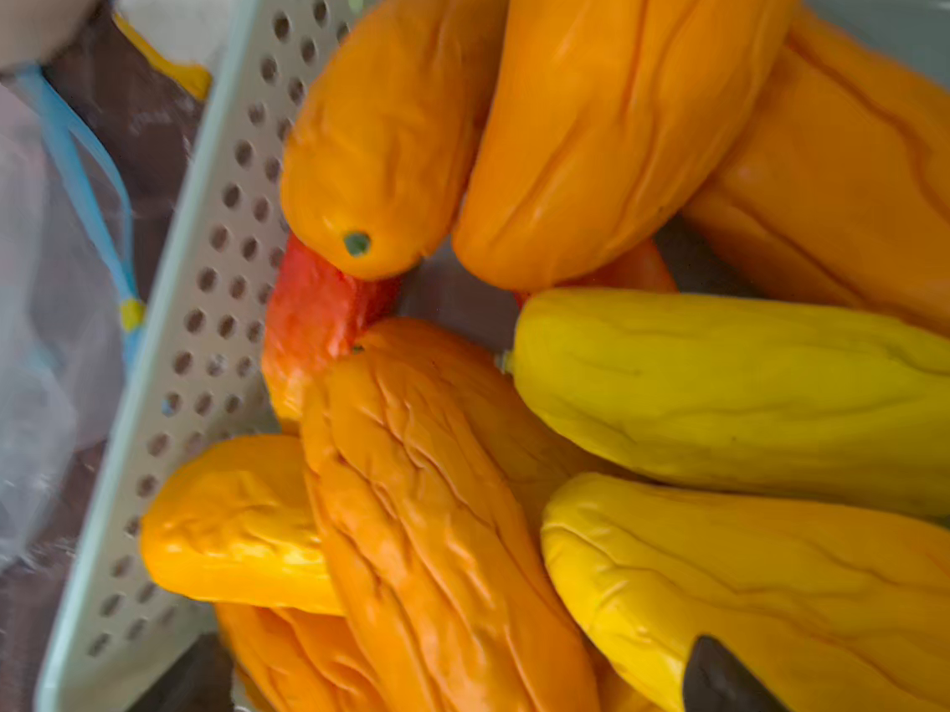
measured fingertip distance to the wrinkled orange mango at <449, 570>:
4.3 cm
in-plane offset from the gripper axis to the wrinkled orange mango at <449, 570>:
0.1 cm left and 2.2 cm down
